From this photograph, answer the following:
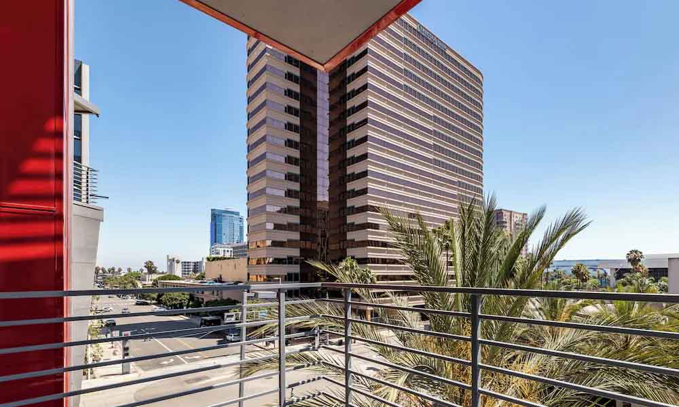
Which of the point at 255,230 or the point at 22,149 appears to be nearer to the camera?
the point at 22,149

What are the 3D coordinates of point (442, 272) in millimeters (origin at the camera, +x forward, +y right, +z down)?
(3607, 1105, 740)

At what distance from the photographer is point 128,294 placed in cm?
191

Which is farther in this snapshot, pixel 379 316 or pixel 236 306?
pixel 379 316

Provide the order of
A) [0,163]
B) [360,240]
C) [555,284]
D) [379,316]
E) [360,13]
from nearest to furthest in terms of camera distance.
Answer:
[0,163]
[360,13]
[379,316]
[555,284]
[360,240]

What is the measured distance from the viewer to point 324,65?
11.8 feet

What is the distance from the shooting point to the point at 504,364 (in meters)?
3.00

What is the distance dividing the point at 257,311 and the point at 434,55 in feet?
156

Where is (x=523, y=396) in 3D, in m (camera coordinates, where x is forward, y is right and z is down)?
(2.83, 1.55, 1.63)

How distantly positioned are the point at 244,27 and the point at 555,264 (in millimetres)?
3528

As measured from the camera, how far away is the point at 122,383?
6.03ft

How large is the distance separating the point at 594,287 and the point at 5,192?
2201 cm

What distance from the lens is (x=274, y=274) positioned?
35750 mm

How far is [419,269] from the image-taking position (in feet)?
12.0

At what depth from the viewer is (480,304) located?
1796 millimetres

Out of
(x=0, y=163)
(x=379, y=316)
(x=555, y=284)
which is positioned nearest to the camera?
(x=0, y=163)

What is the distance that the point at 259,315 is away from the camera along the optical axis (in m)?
3.13

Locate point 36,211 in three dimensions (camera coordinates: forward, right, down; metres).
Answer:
(2.29, -2.06, 0.05)

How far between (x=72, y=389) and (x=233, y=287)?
359 cm

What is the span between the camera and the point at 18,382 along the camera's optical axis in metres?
2.16

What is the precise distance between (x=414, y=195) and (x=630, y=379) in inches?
1509

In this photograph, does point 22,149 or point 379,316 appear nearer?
point 22,149

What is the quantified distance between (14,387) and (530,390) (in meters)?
3.71
